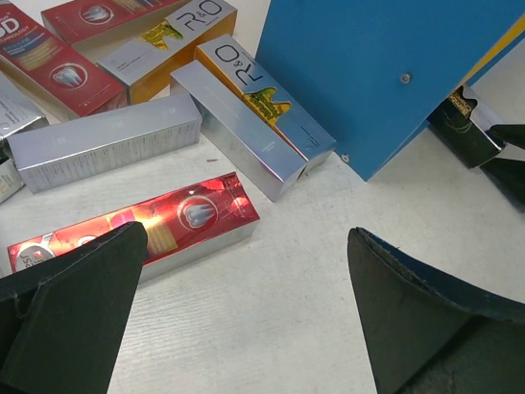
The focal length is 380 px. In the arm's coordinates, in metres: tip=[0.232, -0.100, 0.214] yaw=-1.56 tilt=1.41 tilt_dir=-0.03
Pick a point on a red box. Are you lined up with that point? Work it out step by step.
Red box: at (62, 80)
Where the gripper would land, going straight down: (201, 326)
Gap right in the image ~ -0.158 m
Gap up in the image ~ 0.214 m
Image right, in the arm's axes = (cos(yaw), sin(yaw)) = (cos(-1.56), sin(-1.56)) = (0.011, -1.000)
Image up, in the arm's axes = (-sin(yaw), cos(yaw)) = (1.000, 0.011)
Move = gap right * image right + gap up * image up = -0.158 * (0.011, -1.000) + 0.214 * (1.000, 0.011) = (0.212, 0.160) m
Goal = tip + move = (0.232, -0.100) + (0.212, 0.160) = (0.444, 0.060) m
Length of the move = sqrt(0.212**2 + 0.160**2) = 0.266 m
Lined up (within 0.02 m)? 0.266 >= 0.02, so no
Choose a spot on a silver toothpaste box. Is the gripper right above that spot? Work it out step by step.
Silver toothpaste box: at (59, 155)
Where the gripper would land, going straight down: (201, 326)
Gap right in the image ~ -0.137 m
Gap up in the image ~ 0.125 m
Image right, in the arm's axes = (cos(yaw), sin(yaw)) = (cos(-1.56), sin(-1.56)) = (0.011, -1.000)
Image up, in the arm's axes = (-sin(yaw), cos(yaw)) = (1.000, 0.011)
Move = gap right * image right + gap up * image up = -0.137 * (0.011, -1.000) + 0.125 * (1.000, 0.011) = (0.123, 0.138) m
Goal = tip + move = (0.232, -0.100) + (0.123, 0.138) = (0.355, 0.038) m
Length of the move = sqrt(0.123**2 + 0.138**2) = 0.185 m
Lined up (within 0.02 m)? 0.185 >= 0.02, so no
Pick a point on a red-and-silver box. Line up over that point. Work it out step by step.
Red-and-silver box: at (97, 22)
Where the gripper would land, going straight down: (201, 326)
Gap right in the image ~ -0.144 m
Gap up in the image ~ 0.301 m
Image right, in the arm's axes = (cos(yaw), sin(yaw)) = (cos(-1.56), sin(-1.56)) = (0.011, -1.000)
Image up, in the arm's axes = (-sin(yaw), cos(yaw)) = (1.000, 0.011)
Move = gap right * image right + gap up * image up = -0.144 * (0.011, -1.000) + 0.301 * (1.000, 0.011) = (0.299, 0.147) m
Goal = tip + move = (0.232, -0.100) + (0.299, 0.147) = (0.531, 0.047) m
Length of the move = sqrt(0.299**2 + 0.147**2) = 0.333 m
Lined up before the move (within 0.02 m)? 0.333 >= 0.02, so no
